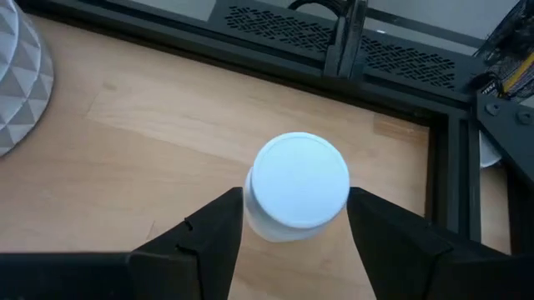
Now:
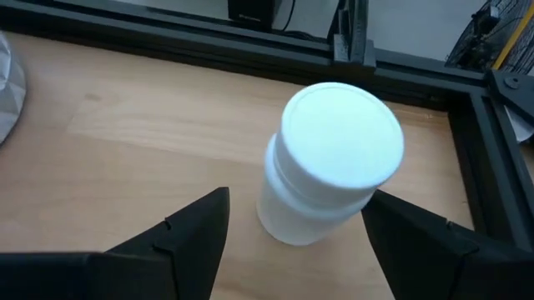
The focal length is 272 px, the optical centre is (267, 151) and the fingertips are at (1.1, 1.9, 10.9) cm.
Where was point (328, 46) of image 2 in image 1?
[322, 55]
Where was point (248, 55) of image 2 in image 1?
[247, 60]
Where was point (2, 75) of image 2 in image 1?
[34, 68]
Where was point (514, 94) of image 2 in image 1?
[490, 121]
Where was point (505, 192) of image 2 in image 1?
[452, 212]
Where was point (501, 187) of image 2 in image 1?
[449, 207]
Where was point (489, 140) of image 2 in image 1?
[453, 163]
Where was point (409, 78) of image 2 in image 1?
[394, 96]
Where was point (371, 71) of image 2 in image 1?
[357, 86]
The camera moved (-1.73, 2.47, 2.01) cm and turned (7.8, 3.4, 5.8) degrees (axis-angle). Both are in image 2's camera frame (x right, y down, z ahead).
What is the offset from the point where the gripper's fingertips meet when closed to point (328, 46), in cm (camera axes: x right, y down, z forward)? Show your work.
Same point in image 1: (322, 55)
Lens distortion: small
Without the rotation = (322, 55) rotated by (-7.8, -3.4, -5.8) degrees = (296, 92)
Parallax in y = 92 - 46 = 46 px
Pixels from centre = 92 - 151 = -59 px
Depth = (focal length × move down - pixels from centre × move ahead) / parallax = (272 × 2.47 - (-59) × 2.01) / 46 = (671.84 - (-118.59)) / 46 = 790.43 / 46 = 17.2 cm
Right of the camera = (x - centre x) × depth / focal length = (328 - 267) × 17.2 / 272 = 3.9 cm
Down from the camera = (y - centre y) × depth / focal length = (46 - 151) × 17.2 / 272 = -6.6 cm
From the fingertips = (right, down, depth) - fingertips = (3.9, -6.6, 17.2) - (1.1, 1.9, 10.9) = (2.8, -8.5, 6.3) cm
Would the fingertips close on that exact spot? no
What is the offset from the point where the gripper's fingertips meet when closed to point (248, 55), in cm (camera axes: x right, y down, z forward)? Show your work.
Same point in image 1: (247, 60)
Lens distortion: small
Without the rotation = (247, 60) rotated by (-7.8, -3.4, -5.8) degrees = (225, 102)
Parallax in y = 102 - 55 = 47 px
Pixels from centre = 102 - 151 = -49 px
Depth = (focal length × move down - pixels from centre × move ahead) / parallax = (272 × 2.47 - (-49) × 2.01) / 47 = (671.84 - (-98.49)) / 47 = 770.33 / 47 = 16.4 cm
Right of the camera = (x - centre x) × depth / focal length = (248 - 267) × 16.4 / 272 = -1.1 cm
Down from the camera = (y - centre y) × depth / focal length = (55 - 151) × 16.4 / 272 = -5.8 cm
From the fingertips = (right, down, depth) - fingertips = (-1.1, -5.8, 16.4) - (1.1, 1.9, 10.9) = (-2.2, -7.7, 5.5) cm
Would the fingertips close on that exact spot? no
